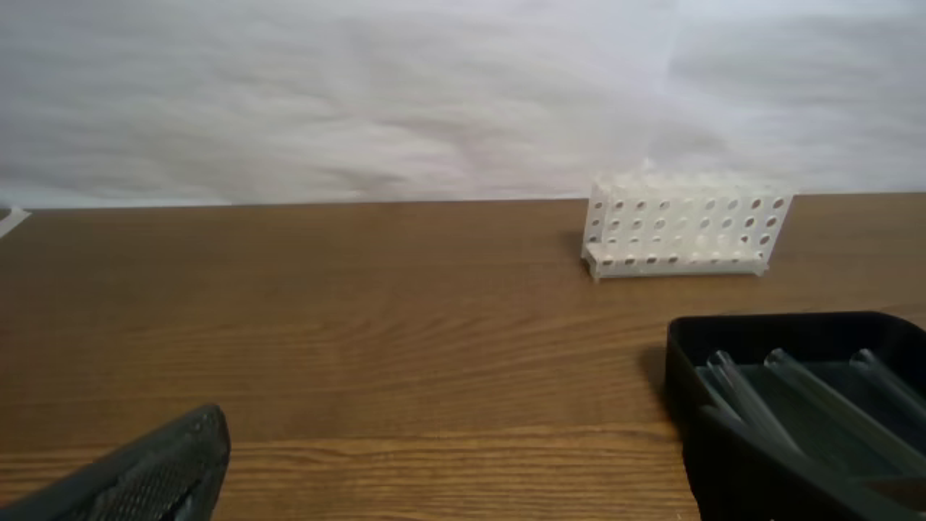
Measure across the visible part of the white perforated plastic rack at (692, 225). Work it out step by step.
Real size ≈ 9.8 cm
Edges: (685, 177), (689, 273)
Apparent size = sqrt((689 - 685)^2 + (273 - 177)^2) = 96 px
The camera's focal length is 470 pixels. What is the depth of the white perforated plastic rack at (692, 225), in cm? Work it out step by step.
Depth = focal length * real size / apparent size = 470 * 9.8 / 96 = 48.0 cm
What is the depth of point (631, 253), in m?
0.46
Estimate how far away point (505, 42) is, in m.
0.54
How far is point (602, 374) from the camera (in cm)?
35.3
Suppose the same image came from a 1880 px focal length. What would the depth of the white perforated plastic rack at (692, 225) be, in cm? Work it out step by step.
Depth = focal length * real size / apparent size = 1880 * 9.8 / 96 = 191.9 cm
